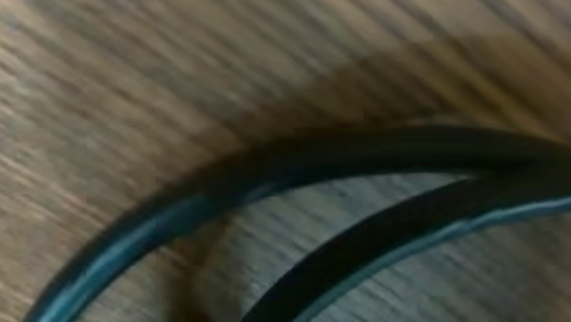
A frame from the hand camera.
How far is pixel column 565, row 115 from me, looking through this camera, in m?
0.092
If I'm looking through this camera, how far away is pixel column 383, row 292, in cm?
9.6
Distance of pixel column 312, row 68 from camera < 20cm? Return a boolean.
True
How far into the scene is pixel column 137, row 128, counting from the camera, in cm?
7.9
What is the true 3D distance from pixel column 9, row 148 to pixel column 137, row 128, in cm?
1.5
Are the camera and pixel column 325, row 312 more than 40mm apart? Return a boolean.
True
